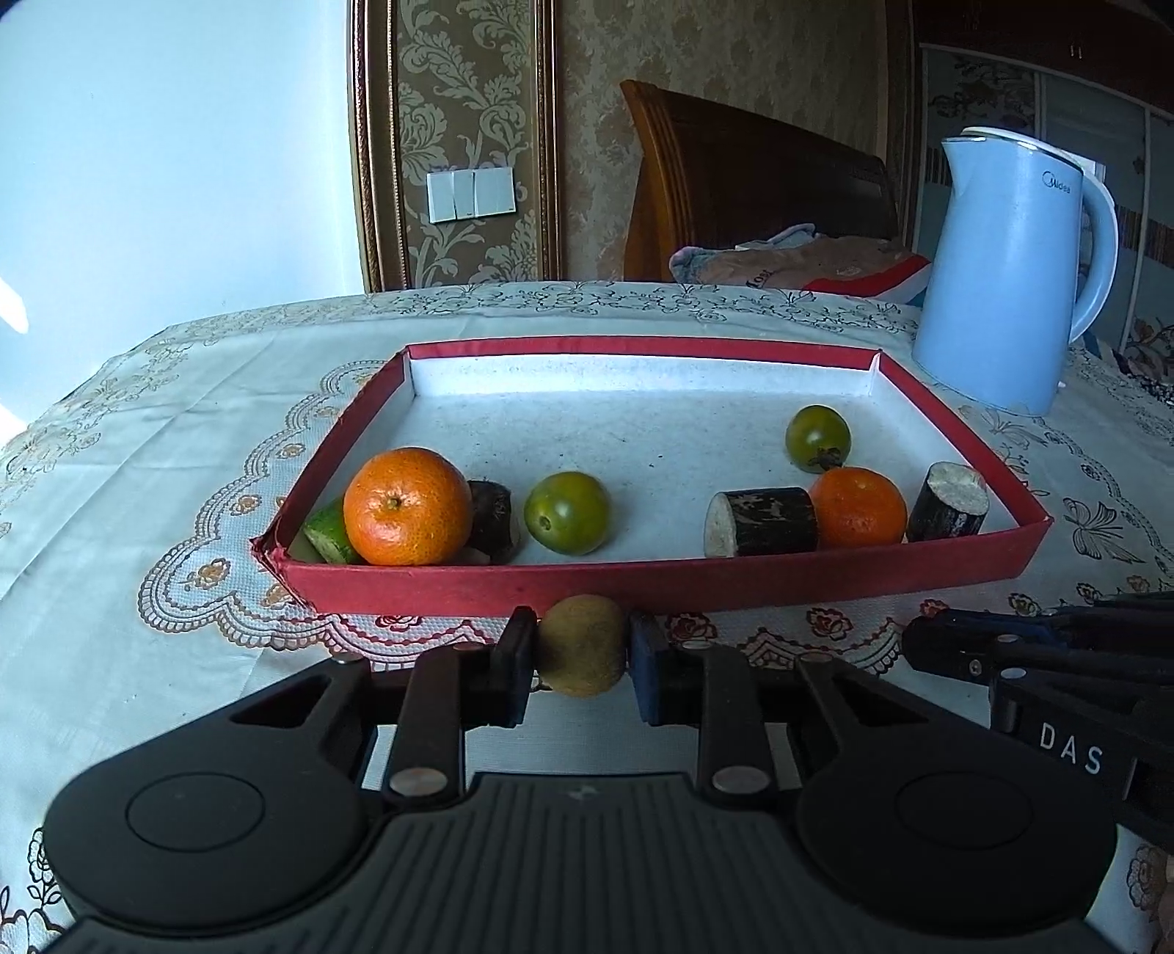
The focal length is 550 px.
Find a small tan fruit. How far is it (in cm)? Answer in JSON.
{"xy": [580, 630], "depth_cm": 13.5}
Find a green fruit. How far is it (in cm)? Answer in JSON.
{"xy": [569, 508], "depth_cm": 20.1}
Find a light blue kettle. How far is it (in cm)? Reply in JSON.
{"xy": [1000, 319], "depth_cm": 32.8}
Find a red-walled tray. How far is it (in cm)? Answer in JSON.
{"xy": [682, 584], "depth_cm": 17.7}
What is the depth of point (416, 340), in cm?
43.5
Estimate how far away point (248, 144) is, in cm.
60.5
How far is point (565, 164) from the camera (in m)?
1.010
